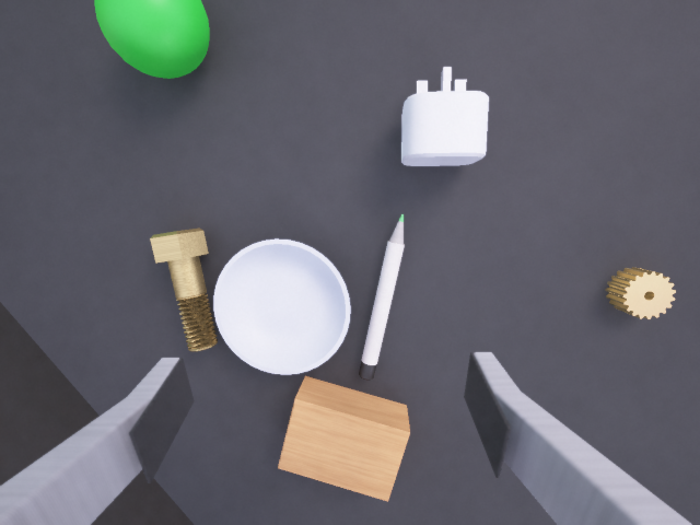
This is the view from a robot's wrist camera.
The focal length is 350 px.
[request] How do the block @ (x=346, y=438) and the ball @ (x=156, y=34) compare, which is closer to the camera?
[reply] ball
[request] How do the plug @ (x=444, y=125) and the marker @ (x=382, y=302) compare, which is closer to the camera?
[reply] plug
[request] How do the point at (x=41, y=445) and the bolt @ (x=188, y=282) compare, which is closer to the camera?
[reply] bolt @ (x=188, y=282)
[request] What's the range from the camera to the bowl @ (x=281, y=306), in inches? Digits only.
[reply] 9.6
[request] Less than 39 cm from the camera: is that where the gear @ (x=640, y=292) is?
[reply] Yes
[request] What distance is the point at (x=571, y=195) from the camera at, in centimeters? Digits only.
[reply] 22.0
